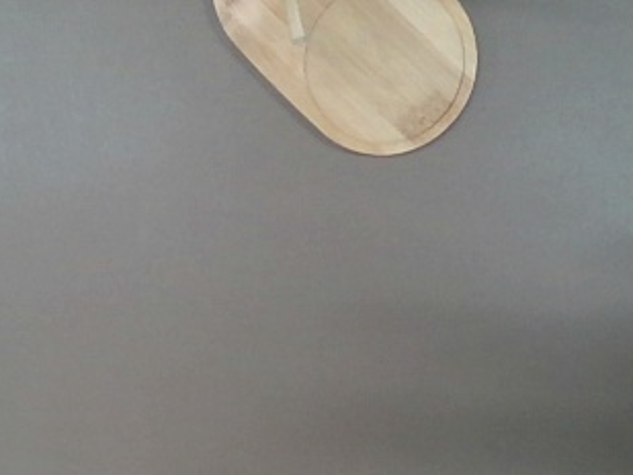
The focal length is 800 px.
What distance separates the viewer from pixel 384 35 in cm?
61.8

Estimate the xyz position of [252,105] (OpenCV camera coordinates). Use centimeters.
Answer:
(-5.0, -10.0, 62.2)

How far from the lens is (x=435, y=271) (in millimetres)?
643

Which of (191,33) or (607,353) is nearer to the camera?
(191,33)

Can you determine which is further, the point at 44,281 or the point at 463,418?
the point at 463,418

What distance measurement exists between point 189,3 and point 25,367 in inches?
12.32

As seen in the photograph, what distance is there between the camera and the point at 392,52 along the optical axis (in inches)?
24.40

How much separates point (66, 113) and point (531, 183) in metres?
0.364

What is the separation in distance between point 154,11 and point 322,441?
1.189 ft

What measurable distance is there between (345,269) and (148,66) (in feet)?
0.716

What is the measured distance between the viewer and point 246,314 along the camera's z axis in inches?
24.79

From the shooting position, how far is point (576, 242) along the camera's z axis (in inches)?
25.68

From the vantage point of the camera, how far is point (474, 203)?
0.643 m

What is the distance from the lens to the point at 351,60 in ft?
2.024

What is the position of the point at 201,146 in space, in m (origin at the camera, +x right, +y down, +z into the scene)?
(-0.090, -0.070, 0.620)

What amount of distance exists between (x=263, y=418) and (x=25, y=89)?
320mm

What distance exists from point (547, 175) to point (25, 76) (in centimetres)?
41.0

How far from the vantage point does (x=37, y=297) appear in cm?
61.2

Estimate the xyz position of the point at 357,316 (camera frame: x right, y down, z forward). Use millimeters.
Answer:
(31, 64, 639)

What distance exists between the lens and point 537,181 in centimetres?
64.7

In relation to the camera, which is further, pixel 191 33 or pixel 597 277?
pixel 597 277
